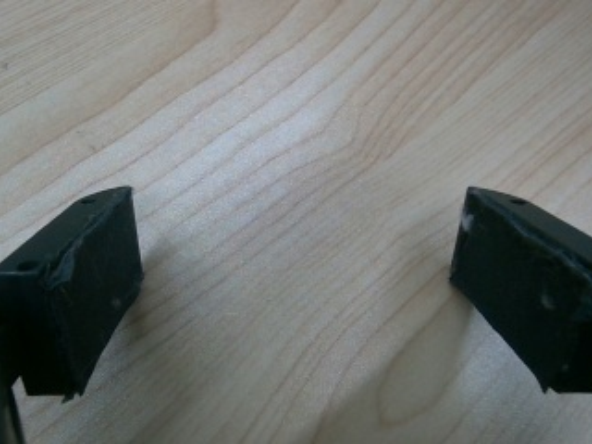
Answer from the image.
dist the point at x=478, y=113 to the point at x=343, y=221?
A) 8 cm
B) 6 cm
B) 6 cm
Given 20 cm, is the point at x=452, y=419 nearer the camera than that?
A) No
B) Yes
B) Yes
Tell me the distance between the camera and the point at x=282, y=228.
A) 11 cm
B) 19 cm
A) 11 cm
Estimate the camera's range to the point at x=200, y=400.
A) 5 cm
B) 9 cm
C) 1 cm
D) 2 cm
B) 9 cm
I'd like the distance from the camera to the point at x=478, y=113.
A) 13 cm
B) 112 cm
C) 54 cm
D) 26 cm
A) 13 cm
